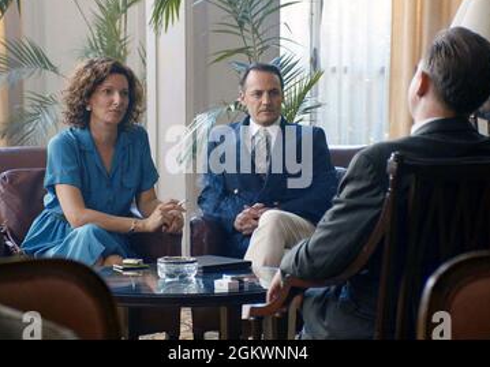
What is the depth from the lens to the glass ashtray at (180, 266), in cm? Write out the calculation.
Opposite edges: (156, 267), (198, 267)
Physical size across the view ≈ 13.8 cm
Size in the image = 198 − 156 = 42 px
Focal length ≈ 1050 px
Distance = focal length × physical size ÷ size in the image = 1050 × 13.8 ÷ 42 = 345.0 cm
